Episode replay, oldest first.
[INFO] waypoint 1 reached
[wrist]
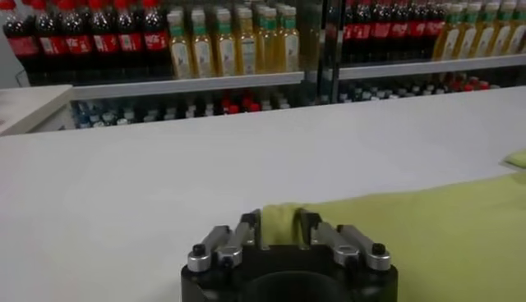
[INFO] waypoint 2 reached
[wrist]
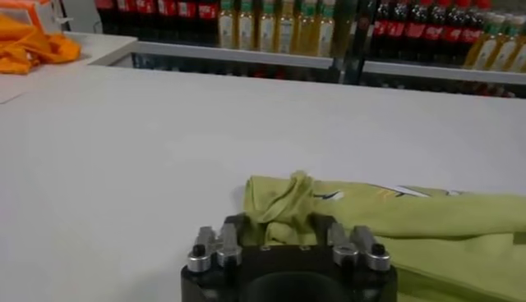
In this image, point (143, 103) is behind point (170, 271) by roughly 219 millimetres.
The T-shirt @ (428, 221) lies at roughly 231 millimetres from the camera.
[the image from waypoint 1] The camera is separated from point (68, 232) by 224 millimetres.
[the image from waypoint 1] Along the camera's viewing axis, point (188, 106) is 1062 millimetres out.
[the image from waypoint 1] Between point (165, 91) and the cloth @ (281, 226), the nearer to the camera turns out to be the cloth @ (281, 226).
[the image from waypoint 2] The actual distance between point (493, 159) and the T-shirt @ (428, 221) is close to 231 millimetres.
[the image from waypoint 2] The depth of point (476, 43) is 1022 millimetres.
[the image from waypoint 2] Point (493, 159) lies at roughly 371 millimetres from the camera.
